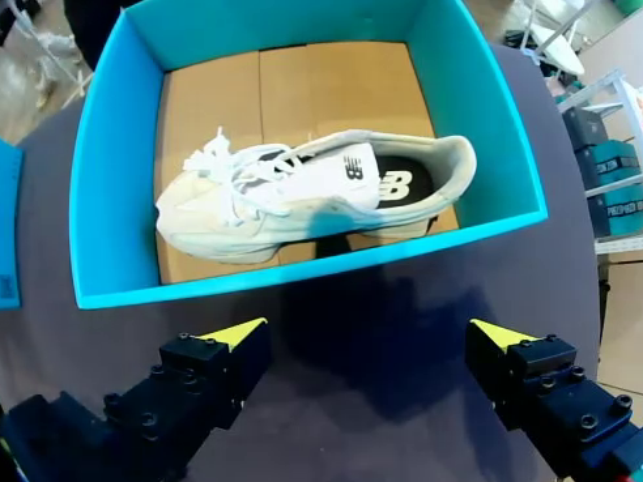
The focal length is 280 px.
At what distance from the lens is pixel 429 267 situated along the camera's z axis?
29.6 centimetres

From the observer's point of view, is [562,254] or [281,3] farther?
[562,254]

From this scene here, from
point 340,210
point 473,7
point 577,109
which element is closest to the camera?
point 340,210

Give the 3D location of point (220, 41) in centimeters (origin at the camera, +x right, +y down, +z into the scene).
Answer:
(-14.2, -24.5, 26.5)

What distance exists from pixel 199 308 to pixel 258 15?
0.340 meters

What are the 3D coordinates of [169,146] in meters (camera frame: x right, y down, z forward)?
(-0.192, -0.109, 0.287)

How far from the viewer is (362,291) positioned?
29.1 centimetres

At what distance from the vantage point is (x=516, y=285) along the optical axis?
0.985 feet

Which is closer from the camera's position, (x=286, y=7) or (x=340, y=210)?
(x=340, y=210)

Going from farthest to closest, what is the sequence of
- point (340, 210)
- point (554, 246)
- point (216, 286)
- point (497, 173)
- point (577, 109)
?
point (577, 109) → point (554, 246) → point (497, 173) → point (340, 210) → point (216, 286)

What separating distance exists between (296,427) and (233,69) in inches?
17.66

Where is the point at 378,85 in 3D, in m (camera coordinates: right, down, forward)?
(0.066, -0.198, 0.306)

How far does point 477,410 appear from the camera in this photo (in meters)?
0.284

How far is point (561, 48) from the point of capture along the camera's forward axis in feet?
2.518

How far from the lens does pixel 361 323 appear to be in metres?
0.288

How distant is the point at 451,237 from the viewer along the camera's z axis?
6.16 inches

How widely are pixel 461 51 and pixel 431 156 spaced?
128 millimetres

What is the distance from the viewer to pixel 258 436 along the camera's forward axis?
27.2cm

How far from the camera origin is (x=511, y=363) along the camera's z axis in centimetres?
6.4

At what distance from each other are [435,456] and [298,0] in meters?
0.609

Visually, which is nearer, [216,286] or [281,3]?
[216,286]

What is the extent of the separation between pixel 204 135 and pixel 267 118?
0.079 m
